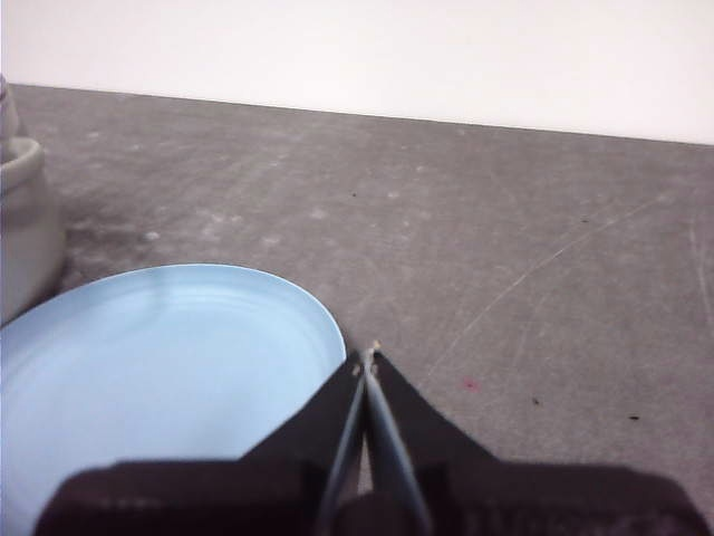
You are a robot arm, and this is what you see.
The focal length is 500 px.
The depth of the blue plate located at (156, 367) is 29.8 cm.
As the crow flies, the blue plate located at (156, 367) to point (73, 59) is 74.2 cm.
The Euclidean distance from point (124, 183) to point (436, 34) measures 44.8 cm.
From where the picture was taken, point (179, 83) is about 80.2 cm away.
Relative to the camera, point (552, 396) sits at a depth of 29.1 cm.
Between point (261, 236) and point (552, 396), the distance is 26.7 cm.
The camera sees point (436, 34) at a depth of 68.8 cm.
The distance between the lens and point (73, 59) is 81.8 cm.
